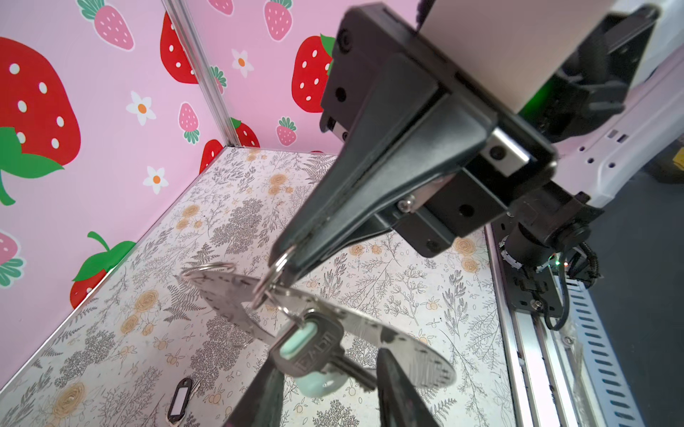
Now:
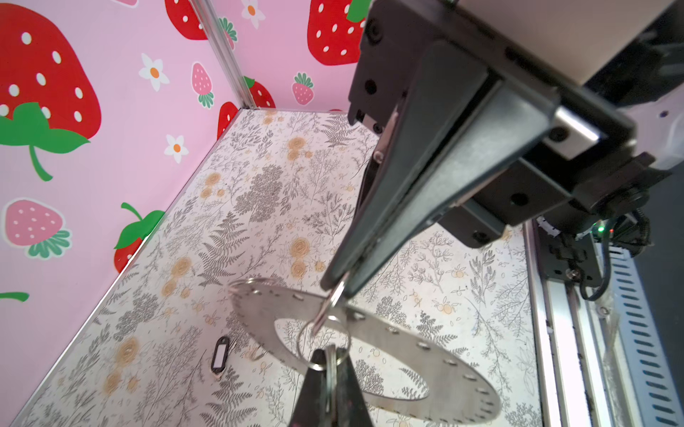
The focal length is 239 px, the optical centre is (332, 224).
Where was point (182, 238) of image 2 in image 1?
[152, 270]
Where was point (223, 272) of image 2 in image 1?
[192, 305]
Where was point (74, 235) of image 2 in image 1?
[28, 264]
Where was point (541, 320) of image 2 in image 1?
[512, 352]
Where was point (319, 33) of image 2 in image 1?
[302, 85]
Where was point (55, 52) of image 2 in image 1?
[41, 83]
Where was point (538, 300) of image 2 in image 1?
[509, 331]
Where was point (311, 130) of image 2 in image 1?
[293, 168]
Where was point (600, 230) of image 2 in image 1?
[556, 263]
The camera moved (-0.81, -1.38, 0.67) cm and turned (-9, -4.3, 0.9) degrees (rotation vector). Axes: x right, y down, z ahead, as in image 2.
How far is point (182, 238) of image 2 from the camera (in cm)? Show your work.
In image 1: (152, 270)
Lens distortion: small
With the camera's turn undone = (152, 270) rotated by (9, 4.3, -0.9) degrees = (182, 233)
Disparity in y = 233 - 238 = -5 px, too small to triangulate
Depth ≈ 50.4 cm
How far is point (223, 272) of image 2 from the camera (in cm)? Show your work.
In image 1: (192, 305)
Lens distortion: small
With the camera's turn undone = (192, 305) rotated by (9, 4.3, -0.9) degrees = (221, 265)
Disparity in y = 265 - 272 = -7 px, too small to triangulate
Depth ≈ 44.9 cm
